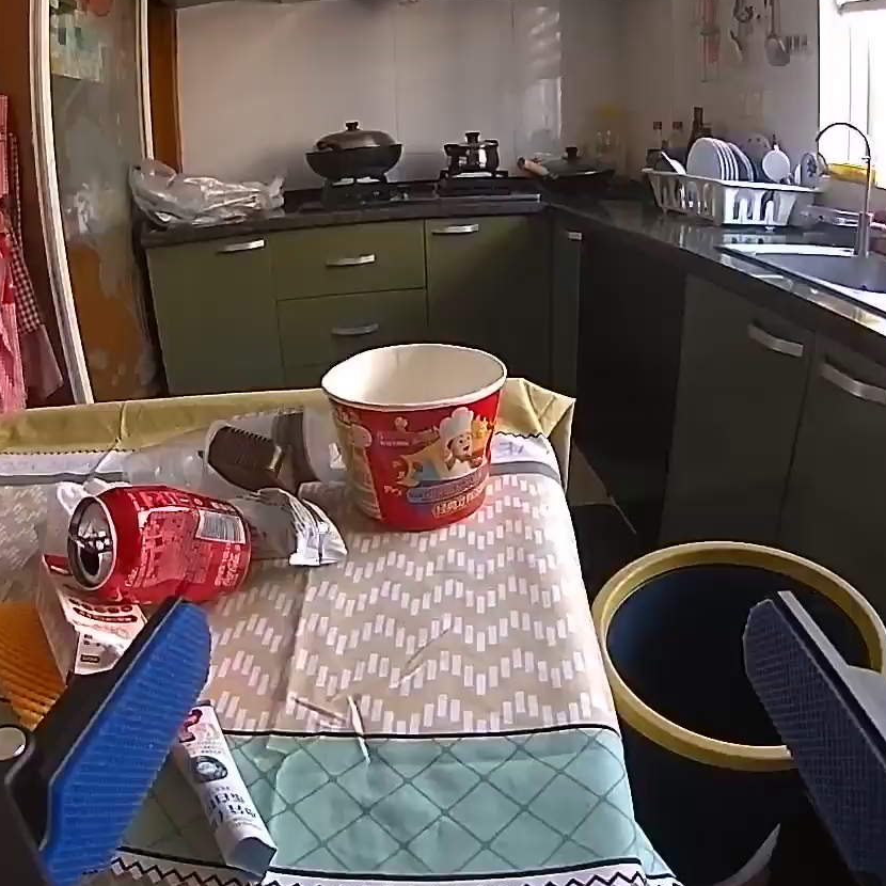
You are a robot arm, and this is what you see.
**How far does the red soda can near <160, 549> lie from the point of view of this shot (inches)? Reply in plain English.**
From the lens, the red soda can near <160, 549> is about 13.7 inches away.

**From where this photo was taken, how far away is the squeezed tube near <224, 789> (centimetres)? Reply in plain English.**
The range from the camera to the squeezed tube near <224, 789> is 24.6 centimetres.

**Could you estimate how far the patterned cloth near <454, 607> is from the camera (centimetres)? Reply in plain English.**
The range from the camera to the patterned cloth near <454, 607> is 40.9 centimetres.

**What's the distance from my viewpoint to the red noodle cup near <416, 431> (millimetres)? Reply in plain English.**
Relative to the camera, the red noodle cup near <416, 431> sits at a depth of 443 millimetres.

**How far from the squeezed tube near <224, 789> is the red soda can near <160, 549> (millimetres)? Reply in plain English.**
The 3D distance between the red soda can near <160, 549> and the squeezed tube near <224, 789> comes to 152 millimetres.

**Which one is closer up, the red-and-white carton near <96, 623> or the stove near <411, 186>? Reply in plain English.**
Weighing the red-and-white carton near <96, 623> against the stove near <411, 186> for camera distance, the nearer is the red-and-white carton.

